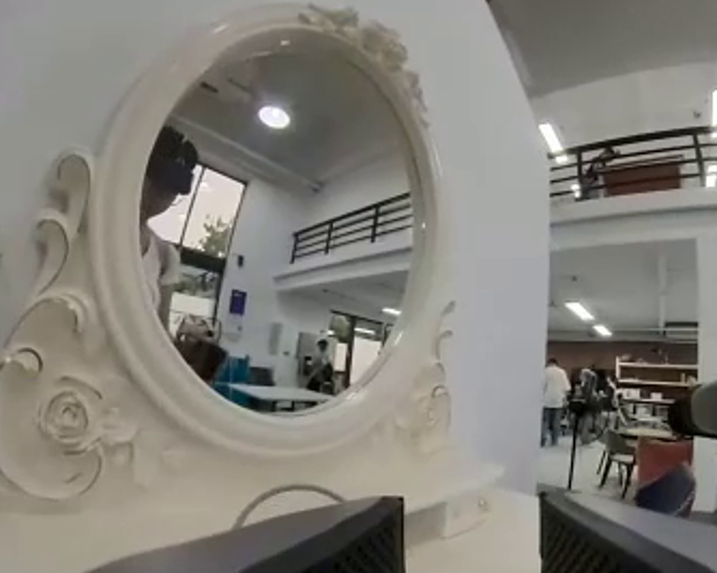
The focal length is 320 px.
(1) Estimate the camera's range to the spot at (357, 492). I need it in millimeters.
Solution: approximately 440 millimeters
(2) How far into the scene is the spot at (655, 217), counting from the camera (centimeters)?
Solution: approximately 222.2 centimeters
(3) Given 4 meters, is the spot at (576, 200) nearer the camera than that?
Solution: yes
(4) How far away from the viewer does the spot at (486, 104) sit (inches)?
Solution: approximately 34.0 inches
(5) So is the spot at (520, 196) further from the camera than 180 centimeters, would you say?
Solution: no
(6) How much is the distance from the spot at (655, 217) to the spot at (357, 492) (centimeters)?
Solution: approximately 345.8 centimeters
